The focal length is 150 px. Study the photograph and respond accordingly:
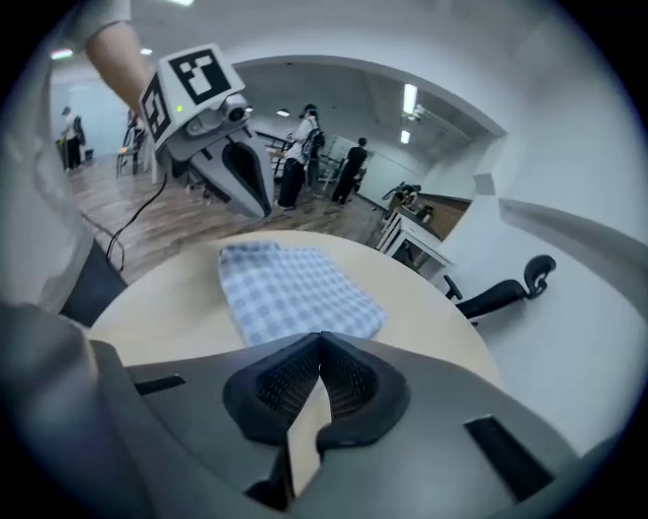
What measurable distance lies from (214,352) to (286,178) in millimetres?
2367

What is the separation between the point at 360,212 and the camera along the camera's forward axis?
422.1cm

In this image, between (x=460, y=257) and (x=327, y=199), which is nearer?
(x=460, y=257)

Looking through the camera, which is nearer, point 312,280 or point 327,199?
point 312,280

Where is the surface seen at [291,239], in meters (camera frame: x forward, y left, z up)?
(0.406, 0.080, 0.044)

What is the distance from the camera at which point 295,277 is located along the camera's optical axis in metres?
0.28

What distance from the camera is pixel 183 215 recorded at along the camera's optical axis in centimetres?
132.8

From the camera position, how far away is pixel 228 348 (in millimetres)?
158

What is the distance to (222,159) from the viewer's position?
0.13 metres

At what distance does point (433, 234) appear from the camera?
2045mm

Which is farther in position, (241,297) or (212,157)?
(241,297)

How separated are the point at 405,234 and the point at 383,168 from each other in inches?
185.07

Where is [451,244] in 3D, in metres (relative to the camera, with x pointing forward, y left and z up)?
(1.354, -1.386, 0.119)

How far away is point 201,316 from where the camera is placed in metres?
0.17

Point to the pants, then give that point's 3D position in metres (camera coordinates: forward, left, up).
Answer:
(288,288), at (0.254, 0.056, -0.055)

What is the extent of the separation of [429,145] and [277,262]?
5.89 m

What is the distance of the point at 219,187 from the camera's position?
134mm

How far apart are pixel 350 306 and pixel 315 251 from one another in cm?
16.3
